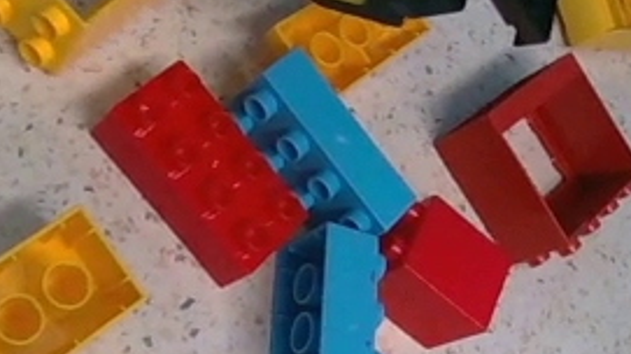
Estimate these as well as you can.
Which would be the incorrect pick if the instruction was 'take the one on the left in this view', the small yellow brick @ (613, 5) or the legos?
the small yellow brick

If the legos were pushed directly away from the centre of the photo, which way would it move in the image, right or left?
left

